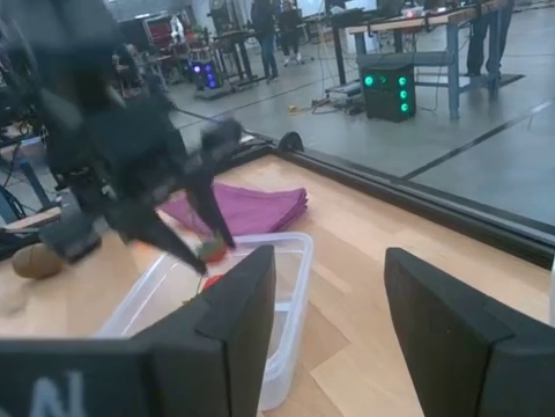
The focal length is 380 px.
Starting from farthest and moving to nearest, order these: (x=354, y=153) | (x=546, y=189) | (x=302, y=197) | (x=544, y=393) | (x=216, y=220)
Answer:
(x=354, y=153) > (x=546, y=189) > (x=302, y=197) > (x=216, y=220) > (x=544, y=393)

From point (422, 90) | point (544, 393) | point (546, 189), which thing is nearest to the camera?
point (544, 393)

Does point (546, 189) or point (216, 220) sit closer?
point (216, 220)

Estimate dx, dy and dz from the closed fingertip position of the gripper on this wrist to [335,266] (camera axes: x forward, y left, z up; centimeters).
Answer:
(33.8, -5.4, -5.2)

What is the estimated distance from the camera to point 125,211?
296 mm

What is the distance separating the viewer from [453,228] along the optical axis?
0.45 meters

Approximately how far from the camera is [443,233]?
1.492 ft

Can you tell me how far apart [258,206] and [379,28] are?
128.30 inches

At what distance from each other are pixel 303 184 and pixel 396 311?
0.58m

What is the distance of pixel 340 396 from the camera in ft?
0.97

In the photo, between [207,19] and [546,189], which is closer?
[546,189]

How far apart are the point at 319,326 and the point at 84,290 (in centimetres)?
34.9

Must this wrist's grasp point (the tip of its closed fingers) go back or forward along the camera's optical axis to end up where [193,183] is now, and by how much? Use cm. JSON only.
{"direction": "forward", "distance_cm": 22.5}

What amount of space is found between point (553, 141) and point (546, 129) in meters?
0.25

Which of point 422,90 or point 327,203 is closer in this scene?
point 327,203

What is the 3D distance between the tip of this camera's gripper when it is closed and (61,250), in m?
0.24

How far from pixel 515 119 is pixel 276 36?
9.414 feet

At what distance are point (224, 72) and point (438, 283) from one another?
505.1 cm

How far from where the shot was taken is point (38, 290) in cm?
56.2

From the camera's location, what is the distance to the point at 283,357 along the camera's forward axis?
26.9cm

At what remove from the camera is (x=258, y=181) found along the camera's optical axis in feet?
2.39

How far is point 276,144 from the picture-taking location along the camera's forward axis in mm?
839

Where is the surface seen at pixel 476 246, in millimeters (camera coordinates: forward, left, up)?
(418, -229, -43)

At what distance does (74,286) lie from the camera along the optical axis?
548 millimetres

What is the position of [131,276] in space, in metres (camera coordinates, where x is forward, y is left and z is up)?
(0.539, 0.206, -0.095)

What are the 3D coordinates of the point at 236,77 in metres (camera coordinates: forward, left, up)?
(4.790, 0.515, 1.670)

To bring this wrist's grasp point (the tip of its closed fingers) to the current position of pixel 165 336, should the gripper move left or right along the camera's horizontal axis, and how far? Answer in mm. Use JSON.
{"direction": "left", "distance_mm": 33}
